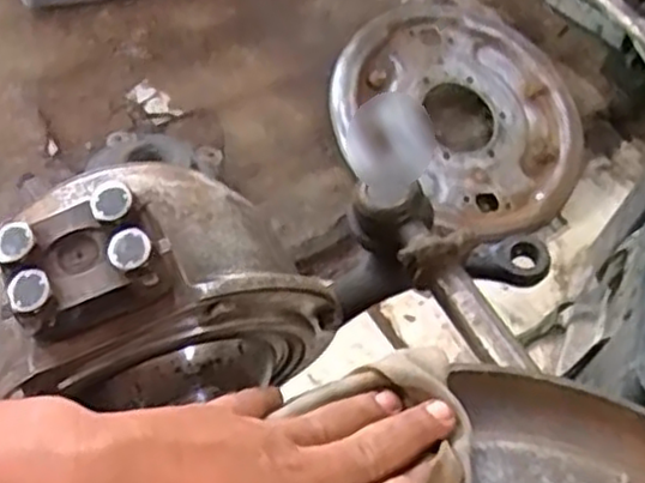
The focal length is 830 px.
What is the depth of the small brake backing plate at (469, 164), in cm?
97.5
